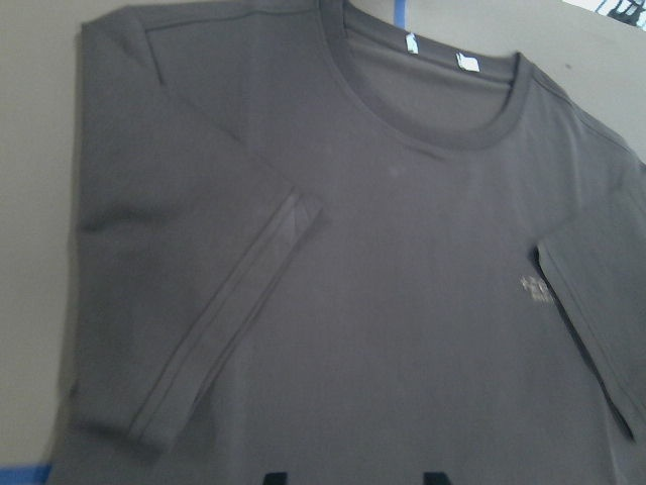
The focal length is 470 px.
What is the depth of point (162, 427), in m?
0.239
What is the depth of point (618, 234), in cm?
40.6
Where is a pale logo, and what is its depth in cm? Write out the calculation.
Location: (535, 285)
Edges: (526, 276), (548, 302)
Size in the image = √((548 − 526)² + (302 − 276)²) = 34 px
Actual size ≈ 2.7 cm
Depth = focal length × actual size ÷ size in the image = 470 × 2.7 ÷ 34 = 37.3 cm
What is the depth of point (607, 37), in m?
0.478
